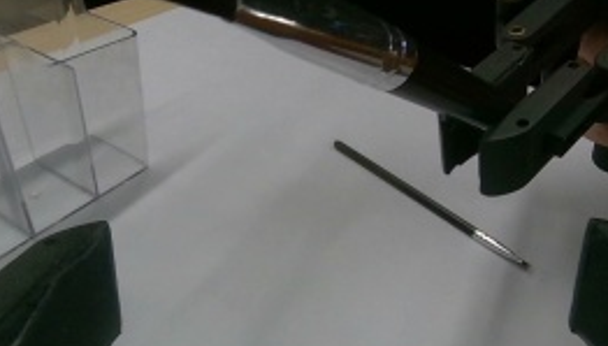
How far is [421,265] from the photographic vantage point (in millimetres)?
269

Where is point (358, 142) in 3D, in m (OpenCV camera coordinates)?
(0.038, -0.021, 0.359)

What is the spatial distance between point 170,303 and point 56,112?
104 mm

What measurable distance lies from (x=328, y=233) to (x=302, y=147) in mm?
86

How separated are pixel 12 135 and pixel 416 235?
0.693 feet

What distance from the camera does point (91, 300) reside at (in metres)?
0.078

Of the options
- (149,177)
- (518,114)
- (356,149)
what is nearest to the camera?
(518,114)

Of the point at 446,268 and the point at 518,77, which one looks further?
the point at 446,268

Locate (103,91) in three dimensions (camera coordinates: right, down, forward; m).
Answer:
(-0.101, -0.041, 0.255)

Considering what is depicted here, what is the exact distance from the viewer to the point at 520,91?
0.152 meters

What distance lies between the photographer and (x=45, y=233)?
0.258m

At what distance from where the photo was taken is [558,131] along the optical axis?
0.450ft

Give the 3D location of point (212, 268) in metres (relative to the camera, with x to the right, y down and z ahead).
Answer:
(-0.046, 0.048, 0.251)

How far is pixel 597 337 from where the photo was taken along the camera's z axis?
8.1 cm

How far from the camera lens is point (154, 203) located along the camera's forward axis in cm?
28.6

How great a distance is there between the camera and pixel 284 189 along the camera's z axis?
309 mm

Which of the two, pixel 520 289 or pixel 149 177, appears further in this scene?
pixel 149 177

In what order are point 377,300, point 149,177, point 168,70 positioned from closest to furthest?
point 377,300, point 149,177, point 168,70

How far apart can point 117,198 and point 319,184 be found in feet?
0.396

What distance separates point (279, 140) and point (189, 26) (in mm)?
208

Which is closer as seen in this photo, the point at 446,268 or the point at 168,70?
the point at 446,268

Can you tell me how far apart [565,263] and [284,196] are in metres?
0.164

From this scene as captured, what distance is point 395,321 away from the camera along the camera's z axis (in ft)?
0.776
